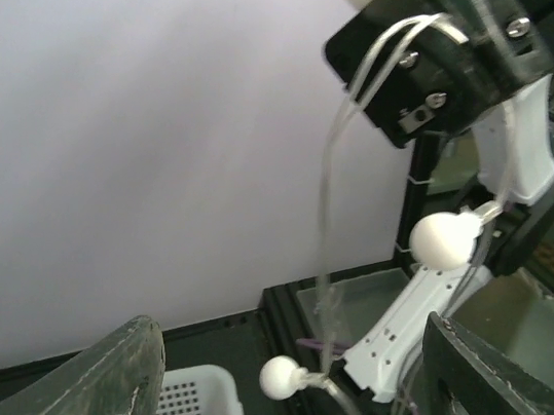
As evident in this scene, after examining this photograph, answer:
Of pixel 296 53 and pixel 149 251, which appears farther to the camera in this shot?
pixel 149 251

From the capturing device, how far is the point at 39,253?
0.619 meters

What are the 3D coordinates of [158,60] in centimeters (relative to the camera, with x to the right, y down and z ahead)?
(-15.1, -18.9, 51.7)

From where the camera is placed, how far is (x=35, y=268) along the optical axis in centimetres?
63.2

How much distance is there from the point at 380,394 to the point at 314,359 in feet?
0.729

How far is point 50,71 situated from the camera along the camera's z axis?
49.0 cm

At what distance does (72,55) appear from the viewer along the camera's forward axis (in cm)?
48.7

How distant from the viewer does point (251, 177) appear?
0.651 meters

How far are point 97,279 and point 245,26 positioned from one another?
0.463 metres

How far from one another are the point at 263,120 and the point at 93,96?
23.1 cm

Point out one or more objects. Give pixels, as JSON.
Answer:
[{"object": "clear strand", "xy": [323, 259]}]

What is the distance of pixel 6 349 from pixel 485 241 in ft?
2.503

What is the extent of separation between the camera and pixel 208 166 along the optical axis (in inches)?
24.39

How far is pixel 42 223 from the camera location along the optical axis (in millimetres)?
595

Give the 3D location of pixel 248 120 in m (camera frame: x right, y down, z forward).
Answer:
(-0.042, -0.129, 0.597)

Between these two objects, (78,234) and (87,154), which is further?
(78,234)

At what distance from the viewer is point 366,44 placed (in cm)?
16.8

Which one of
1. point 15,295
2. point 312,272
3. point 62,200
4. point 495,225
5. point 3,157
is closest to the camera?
point 495,225
